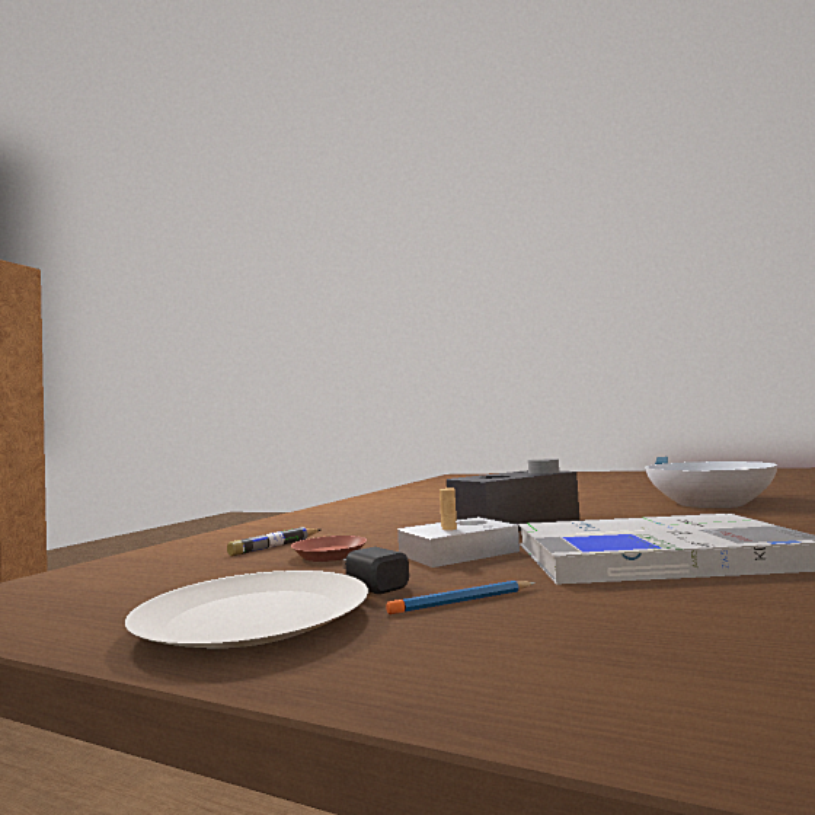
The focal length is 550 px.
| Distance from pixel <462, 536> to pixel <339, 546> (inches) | 5 inches |
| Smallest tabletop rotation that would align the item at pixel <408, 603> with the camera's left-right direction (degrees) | 21 deg |
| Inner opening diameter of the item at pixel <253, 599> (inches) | 5 inches |
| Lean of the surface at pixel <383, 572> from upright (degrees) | 1 deg |
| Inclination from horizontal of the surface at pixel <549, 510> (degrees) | 90 deg |
